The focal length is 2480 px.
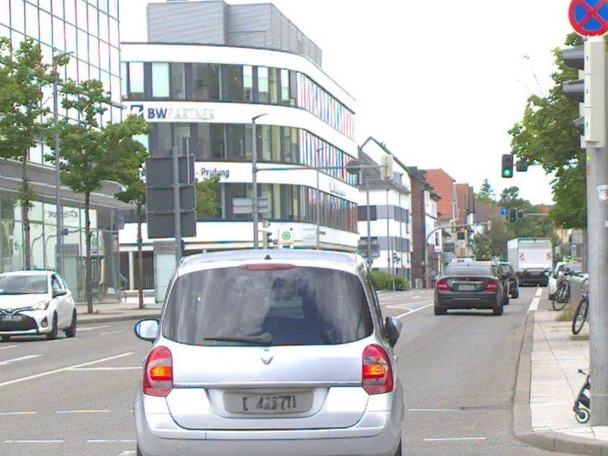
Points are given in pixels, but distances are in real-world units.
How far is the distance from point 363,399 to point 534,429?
6.91 metres

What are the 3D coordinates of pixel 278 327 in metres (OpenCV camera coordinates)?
(-0.15, 0.58, 14.64)

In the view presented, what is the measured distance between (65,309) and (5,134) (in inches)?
802

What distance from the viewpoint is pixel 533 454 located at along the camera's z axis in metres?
18.8

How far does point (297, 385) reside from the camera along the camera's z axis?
571 inches

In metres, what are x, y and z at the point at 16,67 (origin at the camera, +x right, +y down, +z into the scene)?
(-7.26, -4.02, 62.57)

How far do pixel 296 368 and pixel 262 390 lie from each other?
242 millimetres

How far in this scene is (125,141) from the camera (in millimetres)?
79995

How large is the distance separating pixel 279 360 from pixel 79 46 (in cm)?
5864

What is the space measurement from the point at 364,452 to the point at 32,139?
189 ft

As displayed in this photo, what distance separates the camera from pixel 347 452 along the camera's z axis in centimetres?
1445

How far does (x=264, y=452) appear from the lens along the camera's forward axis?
14444mm

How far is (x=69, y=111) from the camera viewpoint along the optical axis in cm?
7251

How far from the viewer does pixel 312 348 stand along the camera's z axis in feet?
48.0

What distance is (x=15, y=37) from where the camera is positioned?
71.5 meters

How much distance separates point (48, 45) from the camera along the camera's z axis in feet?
232

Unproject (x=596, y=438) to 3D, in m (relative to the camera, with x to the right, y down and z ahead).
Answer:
(2.24, 1.60, 18.98)
